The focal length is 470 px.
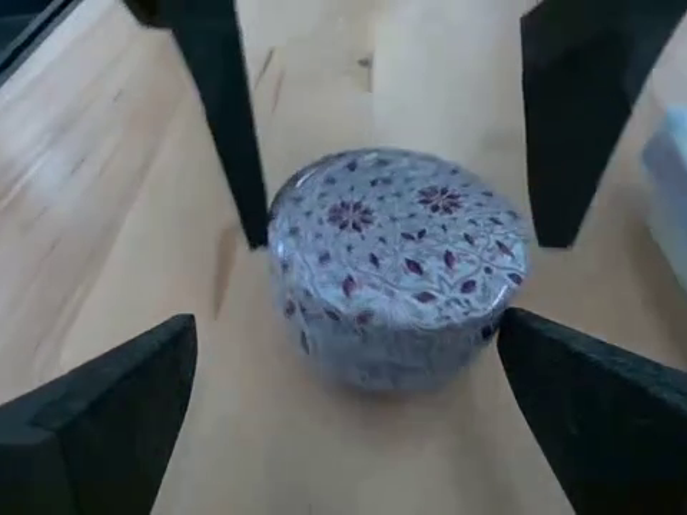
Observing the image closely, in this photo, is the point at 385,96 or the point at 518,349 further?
the point at 385,96

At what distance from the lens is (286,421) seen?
118mm

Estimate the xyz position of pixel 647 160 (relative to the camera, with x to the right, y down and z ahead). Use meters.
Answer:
(0.102, -0.032, 0.163)

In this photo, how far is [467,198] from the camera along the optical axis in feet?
0.369

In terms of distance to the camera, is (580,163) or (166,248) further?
(166,248)

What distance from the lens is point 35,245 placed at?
151 mm

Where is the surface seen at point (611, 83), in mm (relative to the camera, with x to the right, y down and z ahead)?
(63, -41, 114)

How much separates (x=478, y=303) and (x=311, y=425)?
5.4cm

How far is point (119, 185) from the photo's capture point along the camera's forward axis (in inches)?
6.75

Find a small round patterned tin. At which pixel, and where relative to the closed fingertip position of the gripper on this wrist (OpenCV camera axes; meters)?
(397, 258), offset (0.009, -0.018, -0.010)

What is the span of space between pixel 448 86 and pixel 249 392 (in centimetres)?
16.9

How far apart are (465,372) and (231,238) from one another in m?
0.086

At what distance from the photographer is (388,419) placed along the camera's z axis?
12.0 centimetres

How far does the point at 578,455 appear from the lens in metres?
0.082

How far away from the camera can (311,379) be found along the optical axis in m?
0.126

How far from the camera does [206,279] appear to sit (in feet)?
0.476

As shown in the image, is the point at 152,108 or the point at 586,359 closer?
the point at 586,359

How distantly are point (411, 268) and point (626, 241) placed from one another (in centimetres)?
10.3
